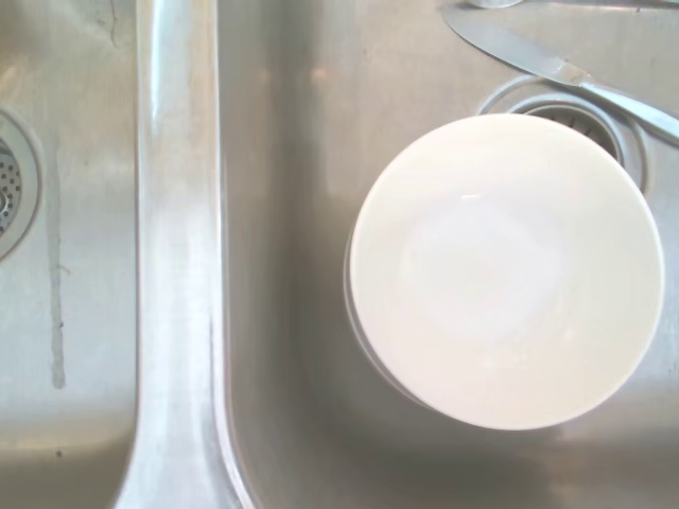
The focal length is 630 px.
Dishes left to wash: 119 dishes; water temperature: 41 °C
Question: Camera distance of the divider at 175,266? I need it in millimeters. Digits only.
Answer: 215

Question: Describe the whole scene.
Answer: The camera looks down into a stainless steel sink split into basins by a raised divider. White bowls are stacked in the right basin, with a knife lying near the drain. The visible part of the left basin holds no dishes.

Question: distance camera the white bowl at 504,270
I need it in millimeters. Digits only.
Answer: 344

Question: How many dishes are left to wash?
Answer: 119 dishes

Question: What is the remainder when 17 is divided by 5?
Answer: The remainder is 2.

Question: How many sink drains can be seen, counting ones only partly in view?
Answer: Two

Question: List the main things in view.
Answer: Metal sink, divider, drains, white bowls, knife

